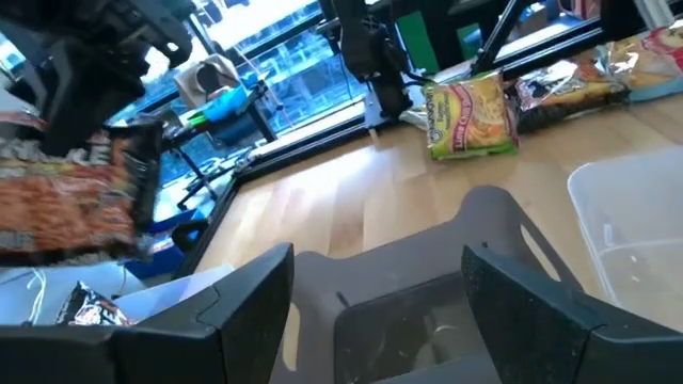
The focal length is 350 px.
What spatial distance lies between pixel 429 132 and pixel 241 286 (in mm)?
434

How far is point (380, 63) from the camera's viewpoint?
59.0cm

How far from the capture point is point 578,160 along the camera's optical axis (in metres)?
0.370

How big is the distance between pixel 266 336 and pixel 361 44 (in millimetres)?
567

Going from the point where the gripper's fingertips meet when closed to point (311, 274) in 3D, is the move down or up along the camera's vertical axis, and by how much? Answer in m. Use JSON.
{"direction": "down", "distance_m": 0.054}

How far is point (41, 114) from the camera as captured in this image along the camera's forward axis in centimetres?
25.0

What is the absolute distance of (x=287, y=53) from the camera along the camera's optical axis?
3.282 m

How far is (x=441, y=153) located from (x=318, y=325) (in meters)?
0.272

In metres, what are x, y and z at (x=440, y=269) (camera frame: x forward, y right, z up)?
(0.324, 0.090, -0.069)

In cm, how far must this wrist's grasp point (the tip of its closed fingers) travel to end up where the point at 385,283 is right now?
23.6

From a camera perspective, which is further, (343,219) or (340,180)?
(340,180)

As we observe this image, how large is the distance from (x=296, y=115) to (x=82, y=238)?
3.436 meters

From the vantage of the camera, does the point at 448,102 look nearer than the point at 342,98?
Yes

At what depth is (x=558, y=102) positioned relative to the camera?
1.364 ft

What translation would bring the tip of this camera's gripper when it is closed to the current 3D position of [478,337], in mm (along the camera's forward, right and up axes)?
(162, 96, -93)

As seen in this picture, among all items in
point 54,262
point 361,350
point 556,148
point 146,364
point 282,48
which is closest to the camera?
point 146,364

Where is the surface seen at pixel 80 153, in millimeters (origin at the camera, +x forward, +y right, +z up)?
(253, -195, 32)

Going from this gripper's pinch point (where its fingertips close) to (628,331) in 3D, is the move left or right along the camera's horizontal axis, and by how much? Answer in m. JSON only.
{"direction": "right", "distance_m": 0.037}

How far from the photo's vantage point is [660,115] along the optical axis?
36.9cm

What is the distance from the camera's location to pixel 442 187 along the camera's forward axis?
439mm

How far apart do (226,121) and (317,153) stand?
1.509 meters

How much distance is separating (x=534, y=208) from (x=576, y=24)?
0.452 metres

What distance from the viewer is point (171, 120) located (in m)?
2.187

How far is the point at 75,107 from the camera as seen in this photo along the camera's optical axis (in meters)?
0.249

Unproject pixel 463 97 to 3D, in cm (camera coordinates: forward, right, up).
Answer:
(46.4, 16.0, 13.2)

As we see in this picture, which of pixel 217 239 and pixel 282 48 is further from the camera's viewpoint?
pixel 282 48

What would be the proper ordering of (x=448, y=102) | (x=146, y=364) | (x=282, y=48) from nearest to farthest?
1. (x=146, y=364)
2. (x=448, y=102)
3. (x=282, y=48)
